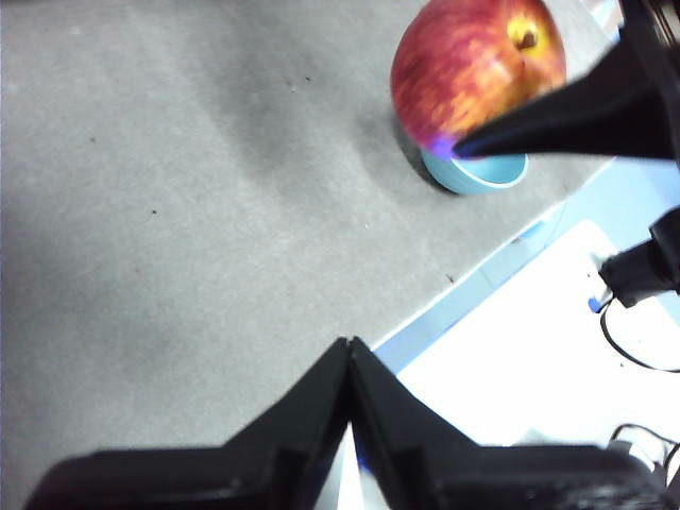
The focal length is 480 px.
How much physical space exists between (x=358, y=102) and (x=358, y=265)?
187 mm

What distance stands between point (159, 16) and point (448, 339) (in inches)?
15.65

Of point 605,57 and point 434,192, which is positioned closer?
point 605,57

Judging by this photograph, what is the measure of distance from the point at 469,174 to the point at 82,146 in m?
0.33

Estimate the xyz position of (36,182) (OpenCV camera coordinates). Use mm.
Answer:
(-220, -52, 343)

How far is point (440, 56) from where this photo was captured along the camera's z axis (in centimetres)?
21.6

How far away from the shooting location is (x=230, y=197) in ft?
1.33

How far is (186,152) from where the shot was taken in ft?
1.32

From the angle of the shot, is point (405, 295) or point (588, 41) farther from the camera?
point (588, 41)

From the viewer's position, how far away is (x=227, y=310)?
14.46 inches

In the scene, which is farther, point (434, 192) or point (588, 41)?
point (588, 41)

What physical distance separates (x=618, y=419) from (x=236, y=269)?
413 mm

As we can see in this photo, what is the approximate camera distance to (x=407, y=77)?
0.23 metres

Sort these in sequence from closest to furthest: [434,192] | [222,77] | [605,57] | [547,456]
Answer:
1. [547,456]
2. [605,57]
3. [222,77]
4. [434,192]

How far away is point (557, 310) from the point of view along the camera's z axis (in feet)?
1.70

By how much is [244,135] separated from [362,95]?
152 mm

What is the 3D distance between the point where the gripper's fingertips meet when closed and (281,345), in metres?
0.26

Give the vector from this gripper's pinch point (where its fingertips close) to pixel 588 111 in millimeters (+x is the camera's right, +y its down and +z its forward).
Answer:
(90, -84, 60)

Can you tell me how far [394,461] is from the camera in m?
0.07

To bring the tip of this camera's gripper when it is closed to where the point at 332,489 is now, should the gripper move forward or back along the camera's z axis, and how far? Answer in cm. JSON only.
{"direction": "back", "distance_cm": 2.3}

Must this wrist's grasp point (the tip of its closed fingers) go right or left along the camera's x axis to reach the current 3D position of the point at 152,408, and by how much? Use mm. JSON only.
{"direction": "left", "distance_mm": 130}

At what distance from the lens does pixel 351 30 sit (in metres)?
0.55

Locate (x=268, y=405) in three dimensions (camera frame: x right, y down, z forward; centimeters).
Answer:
(-5.8, 11.0, 35.4)

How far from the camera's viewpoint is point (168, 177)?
0.39m

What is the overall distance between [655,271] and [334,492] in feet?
1.71

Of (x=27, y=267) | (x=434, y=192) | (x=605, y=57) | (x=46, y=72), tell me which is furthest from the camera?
(x=434, y=192)

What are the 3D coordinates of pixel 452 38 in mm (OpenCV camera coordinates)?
(46, -96, 214)
